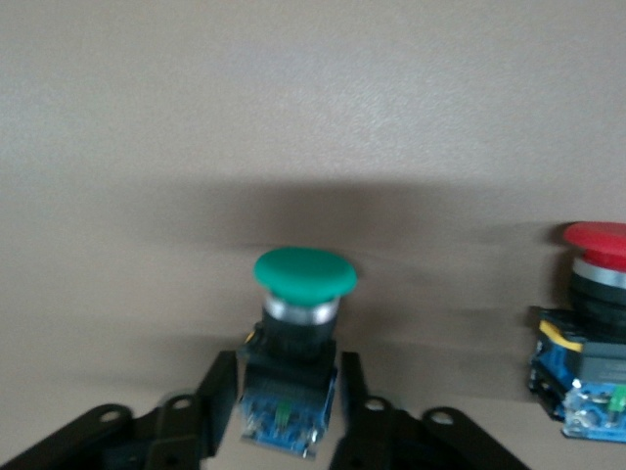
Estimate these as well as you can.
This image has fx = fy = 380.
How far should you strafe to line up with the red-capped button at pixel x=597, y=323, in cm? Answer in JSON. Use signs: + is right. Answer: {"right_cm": 11.5}
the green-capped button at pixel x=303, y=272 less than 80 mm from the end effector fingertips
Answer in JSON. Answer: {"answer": true}
